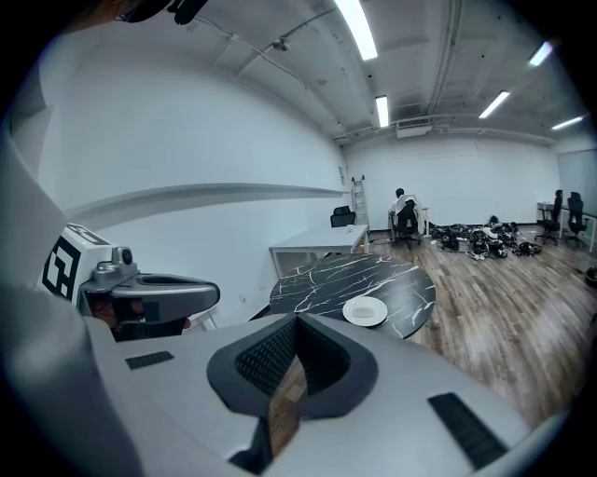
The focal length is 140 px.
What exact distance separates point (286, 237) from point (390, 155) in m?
4.004

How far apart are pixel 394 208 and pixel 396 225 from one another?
16.33 inches

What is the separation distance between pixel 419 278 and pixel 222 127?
1.915m

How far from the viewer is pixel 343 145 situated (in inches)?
153.38

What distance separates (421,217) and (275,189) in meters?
2.674

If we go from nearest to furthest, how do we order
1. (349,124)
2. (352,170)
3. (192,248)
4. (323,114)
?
(192,248), (323,114), (349,124), (352,170)

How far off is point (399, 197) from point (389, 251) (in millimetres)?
1082

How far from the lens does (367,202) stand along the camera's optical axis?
405.2 cm

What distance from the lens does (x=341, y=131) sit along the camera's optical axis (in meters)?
3.071

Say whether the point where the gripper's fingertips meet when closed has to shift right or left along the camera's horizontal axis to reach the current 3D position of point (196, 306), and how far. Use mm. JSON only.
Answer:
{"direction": "left", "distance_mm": 90}

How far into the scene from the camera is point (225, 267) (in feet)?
4.026

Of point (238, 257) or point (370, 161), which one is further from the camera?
point (370, 161)

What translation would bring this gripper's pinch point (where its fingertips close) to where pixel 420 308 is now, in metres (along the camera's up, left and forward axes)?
(-0.176, -0.419, 0.254)

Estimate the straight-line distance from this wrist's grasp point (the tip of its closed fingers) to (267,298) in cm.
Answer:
168.3

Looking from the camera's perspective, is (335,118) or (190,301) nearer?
(190,301)

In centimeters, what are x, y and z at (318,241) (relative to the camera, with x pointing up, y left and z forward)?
(-0.4, -20.9, 145.5)

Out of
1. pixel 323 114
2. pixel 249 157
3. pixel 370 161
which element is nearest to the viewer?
pixel 249 157

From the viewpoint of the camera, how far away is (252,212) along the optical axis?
1.496 m

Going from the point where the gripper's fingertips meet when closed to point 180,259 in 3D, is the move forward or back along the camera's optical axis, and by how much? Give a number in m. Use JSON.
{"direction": "forward", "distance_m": 0.806}

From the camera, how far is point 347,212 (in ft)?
8.304

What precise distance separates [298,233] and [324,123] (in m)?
2.743

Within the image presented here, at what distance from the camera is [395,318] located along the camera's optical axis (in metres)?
0.366

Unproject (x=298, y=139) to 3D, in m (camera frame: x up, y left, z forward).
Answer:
(1.754, -0.008, 2.101)

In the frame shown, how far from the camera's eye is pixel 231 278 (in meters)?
1.273

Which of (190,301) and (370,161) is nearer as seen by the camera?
(190,301)

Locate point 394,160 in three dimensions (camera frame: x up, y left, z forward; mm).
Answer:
(2344, -2767, 3285)

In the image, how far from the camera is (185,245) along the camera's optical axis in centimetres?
94.8
